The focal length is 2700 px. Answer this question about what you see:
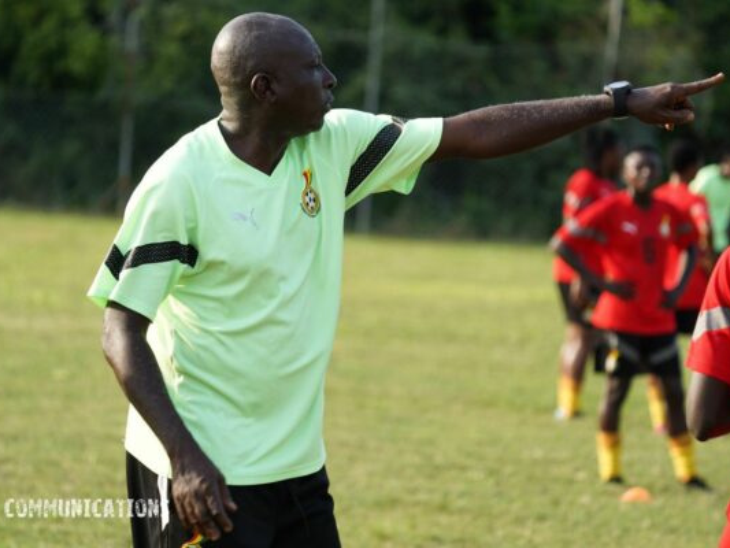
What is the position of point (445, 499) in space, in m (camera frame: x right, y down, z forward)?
(0.44, 1.23, 14.69)

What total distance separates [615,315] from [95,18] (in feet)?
147

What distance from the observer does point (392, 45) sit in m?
53.4

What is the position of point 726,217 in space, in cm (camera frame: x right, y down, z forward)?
(362, -57, 2704)

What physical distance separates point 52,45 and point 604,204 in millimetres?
41646

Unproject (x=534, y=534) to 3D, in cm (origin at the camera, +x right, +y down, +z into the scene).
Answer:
(85, 131, 1353)

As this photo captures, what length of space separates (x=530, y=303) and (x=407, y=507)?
21051 millimetres

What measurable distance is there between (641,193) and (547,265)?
27.9m

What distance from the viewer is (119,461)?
15597 millimetres

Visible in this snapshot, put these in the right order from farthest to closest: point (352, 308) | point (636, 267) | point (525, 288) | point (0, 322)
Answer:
point (525, 288) → point (352, 308) → point (0, 322) → point (636, 267)

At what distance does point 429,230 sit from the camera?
53.6 metres

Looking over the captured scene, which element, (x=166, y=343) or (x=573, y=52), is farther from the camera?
(x=573, y=52)

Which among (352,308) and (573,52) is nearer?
(352,308)

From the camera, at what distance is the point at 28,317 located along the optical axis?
27.4 meters

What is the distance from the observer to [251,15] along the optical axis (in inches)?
292

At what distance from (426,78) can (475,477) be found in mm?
38079

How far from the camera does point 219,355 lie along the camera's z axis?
7.24m

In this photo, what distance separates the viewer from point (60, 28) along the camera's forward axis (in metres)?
59.0

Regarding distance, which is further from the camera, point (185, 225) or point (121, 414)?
point (121, 414)

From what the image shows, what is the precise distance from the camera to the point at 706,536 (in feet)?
45.9

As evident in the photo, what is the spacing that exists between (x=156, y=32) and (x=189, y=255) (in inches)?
1899

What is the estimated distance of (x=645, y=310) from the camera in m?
17.0

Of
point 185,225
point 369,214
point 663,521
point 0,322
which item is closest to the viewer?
point 185,225
